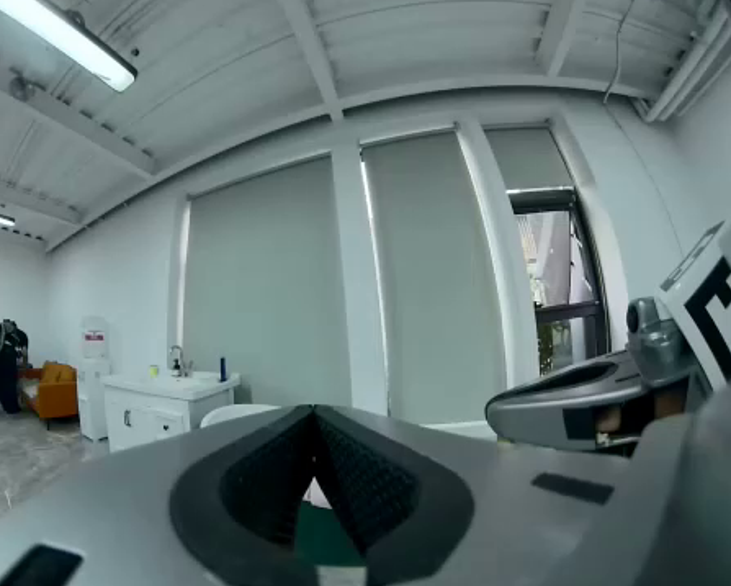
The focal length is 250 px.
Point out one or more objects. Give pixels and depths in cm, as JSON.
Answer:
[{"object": "white cabinet", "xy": [157, 400], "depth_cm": 110.5}]

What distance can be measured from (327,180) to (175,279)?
1.638 meters

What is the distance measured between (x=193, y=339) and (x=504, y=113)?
10.426 feet

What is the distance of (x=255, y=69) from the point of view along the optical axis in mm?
1267

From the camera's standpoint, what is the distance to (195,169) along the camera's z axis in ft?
6.230

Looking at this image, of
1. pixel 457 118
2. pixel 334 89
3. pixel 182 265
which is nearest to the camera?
pixel 334 89

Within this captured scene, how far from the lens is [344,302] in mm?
1705

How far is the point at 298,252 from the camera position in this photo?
1802 mm

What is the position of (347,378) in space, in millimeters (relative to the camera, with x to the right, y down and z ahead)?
(-110, 580, 1626)

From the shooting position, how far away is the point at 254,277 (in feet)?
5.980

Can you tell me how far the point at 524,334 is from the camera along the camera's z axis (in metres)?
1.382

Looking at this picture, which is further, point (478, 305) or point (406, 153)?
point (406, 153)

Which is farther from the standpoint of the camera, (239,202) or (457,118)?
(239,202)

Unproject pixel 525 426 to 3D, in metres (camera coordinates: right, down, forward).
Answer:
(0.099, 0.079, 0.133)

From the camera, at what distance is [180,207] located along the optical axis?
1.942 m

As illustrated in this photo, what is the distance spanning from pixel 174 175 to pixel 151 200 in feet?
1.309

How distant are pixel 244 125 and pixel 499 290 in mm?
2304

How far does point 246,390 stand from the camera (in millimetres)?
1699
